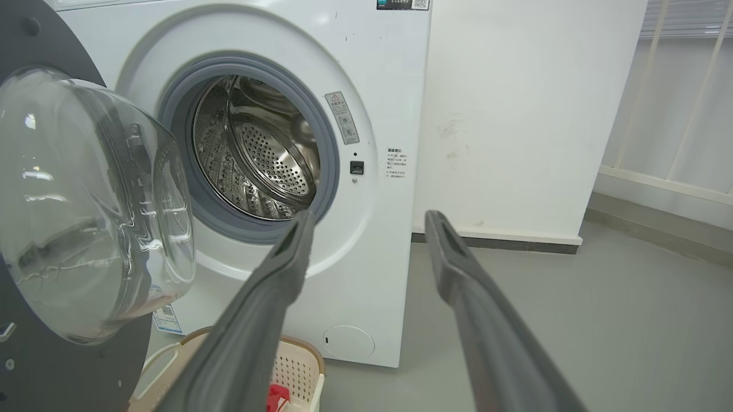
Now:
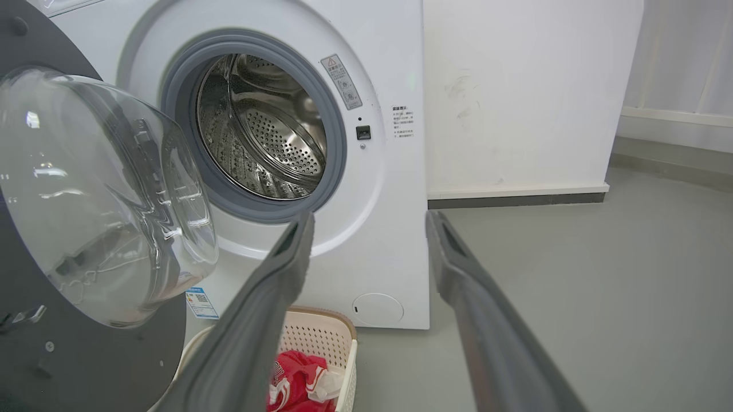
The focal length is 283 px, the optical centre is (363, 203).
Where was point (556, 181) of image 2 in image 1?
[534, 228]
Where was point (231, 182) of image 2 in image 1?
[216, 194]
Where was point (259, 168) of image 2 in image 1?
[246, 182]
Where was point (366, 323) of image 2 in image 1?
[336, 355]
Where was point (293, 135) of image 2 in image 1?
[285, 153]
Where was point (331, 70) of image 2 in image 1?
[334, 105]
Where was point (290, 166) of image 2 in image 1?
[278, 183]
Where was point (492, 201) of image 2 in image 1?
[471, 240]
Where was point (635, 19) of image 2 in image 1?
[618, 89]
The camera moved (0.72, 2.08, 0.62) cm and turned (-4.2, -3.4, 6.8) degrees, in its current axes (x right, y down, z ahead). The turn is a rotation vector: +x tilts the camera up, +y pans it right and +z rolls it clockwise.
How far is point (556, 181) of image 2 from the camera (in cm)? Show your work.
Same point in image 1: (534, 228)
Lens distortion: small
Corrected for the turn = (534, 228) rotated by (4.2, 3.4, -6.8) degrees = (558, 186)
Parallax in y = 186 - 181 = 5 px, too small to triangulate
Depth: about 103.9 cm
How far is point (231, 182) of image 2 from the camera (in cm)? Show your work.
Same point in image 1: (216, 194)
Lens distortion: small
Corrected for the turn = (216, 194) rotated by (4.2, 3.4, -6.8) degrees = (235, 190)
Parallax in y = 190 - 182 = 8 px, too small to triangulate
Depth: about 62.8 cm
